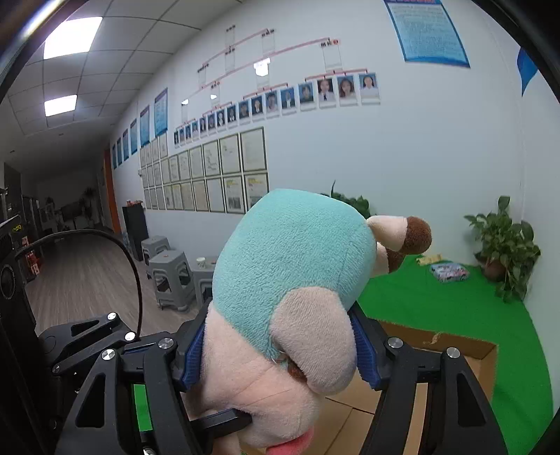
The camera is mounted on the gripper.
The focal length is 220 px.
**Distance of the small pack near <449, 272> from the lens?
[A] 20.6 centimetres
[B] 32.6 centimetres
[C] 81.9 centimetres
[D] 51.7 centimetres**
[C]

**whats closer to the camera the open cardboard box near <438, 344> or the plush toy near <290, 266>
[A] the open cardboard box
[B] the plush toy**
[B]

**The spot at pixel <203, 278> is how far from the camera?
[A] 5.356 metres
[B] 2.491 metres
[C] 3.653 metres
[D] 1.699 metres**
[D]

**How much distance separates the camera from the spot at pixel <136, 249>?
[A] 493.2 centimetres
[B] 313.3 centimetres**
[B]

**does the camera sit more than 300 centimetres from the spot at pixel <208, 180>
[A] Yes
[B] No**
[B]

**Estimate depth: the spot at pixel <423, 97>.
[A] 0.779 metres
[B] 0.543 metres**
[A]

